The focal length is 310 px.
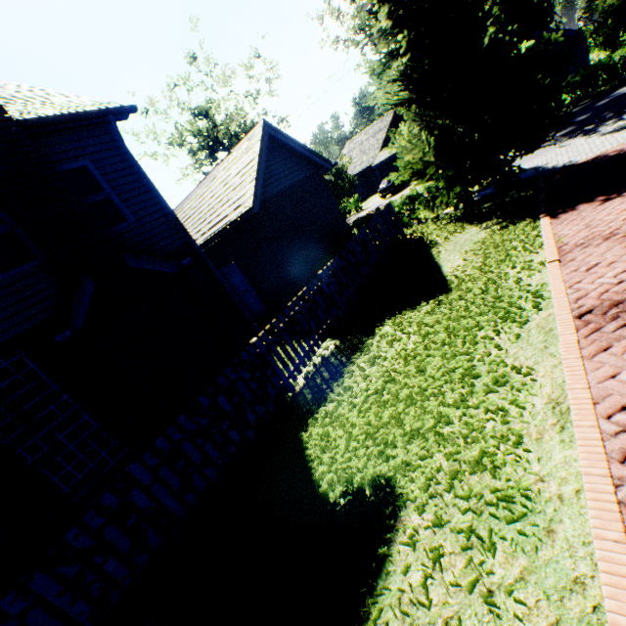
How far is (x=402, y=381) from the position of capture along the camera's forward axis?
15.3 feet

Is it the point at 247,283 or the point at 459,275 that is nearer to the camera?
the point at 459,275

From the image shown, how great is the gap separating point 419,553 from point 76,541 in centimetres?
367

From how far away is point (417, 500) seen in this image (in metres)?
3.12

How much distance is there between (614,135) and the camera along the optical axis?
40.1 ft

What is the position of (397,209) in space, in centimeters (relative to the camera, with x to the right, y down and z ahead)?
(460, -560, 1700)

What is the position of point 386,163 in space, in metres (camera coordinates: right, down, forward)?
(9.44, -19.06, 40.00)

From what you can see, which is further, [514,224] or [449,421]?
[514,224]

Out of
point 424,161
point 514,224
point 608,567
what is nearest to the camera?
point 608,567

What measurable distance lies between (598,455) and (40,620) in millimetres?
5535

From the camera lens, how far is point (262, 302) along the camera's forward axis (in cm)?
1250

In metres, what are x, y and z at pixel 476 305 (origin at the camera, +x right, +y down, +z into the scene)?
(2.99, -0.13, 5.71)

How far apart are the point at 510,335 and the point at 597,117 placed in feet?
61.8

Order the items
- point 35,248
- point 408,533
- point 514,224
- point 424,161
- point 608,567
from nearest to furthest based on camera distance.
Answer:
point 608,567
point 408,533
point 35,248
point 514,224
point 424,161

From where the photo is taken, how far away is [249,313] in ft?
43.9

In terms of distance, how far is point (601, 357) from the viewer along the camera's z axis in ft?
11.4

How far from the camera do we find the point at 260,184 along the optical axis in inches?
404

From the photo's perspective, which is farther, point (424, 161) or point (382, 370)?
point (424, 161)

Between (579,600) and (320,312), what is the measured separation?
5.77m

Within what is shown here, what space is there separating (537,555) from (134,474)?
14.2ft

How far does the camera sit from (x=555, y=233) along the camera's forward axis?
22.4 ft

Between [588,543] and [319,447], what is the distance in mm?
2816

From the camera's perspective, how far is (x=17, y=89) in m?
8.69
